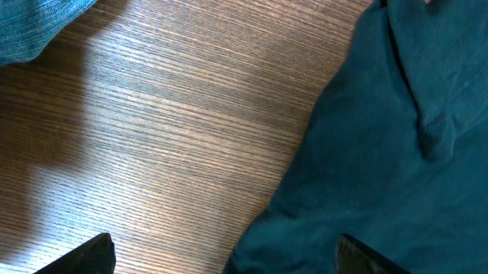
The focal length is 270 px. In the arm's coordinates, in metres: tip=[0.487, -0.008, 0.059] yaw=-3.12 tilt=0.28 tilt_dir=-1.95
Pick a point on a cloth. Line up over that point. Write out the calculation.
Cloth: pixel (388, 179)
Spot straight below the gripper: (212, 184)
Error right in the image ≈ 0.108 m
Error up in the image ≈ 0.003 m
Image right, in the arm's axes = (cos(yaw), sin(yaw)) = (cos(-3.12), sin(-3.12)) = (-1.000, -0.022)
Image up, in the arm's axes = (-sin(yaw), cos(yaw)) = (0.022, -1.000)
Move = error right × image right + error up × image up = 0.108 × (-1.000, -0.022) + 0.003 × (0.022, -1.000) = (-0.108, -0.005) m
New position = tip + move = (0.487, -0.008) + (-0.108, -0.005) = (0.379, -0.013) m
Length of the move = √((-0.108)² + (-0.005)²) = 0.108 m
Already lined up (within 0.02 m)? 0.108 ≥ 0.02, so no
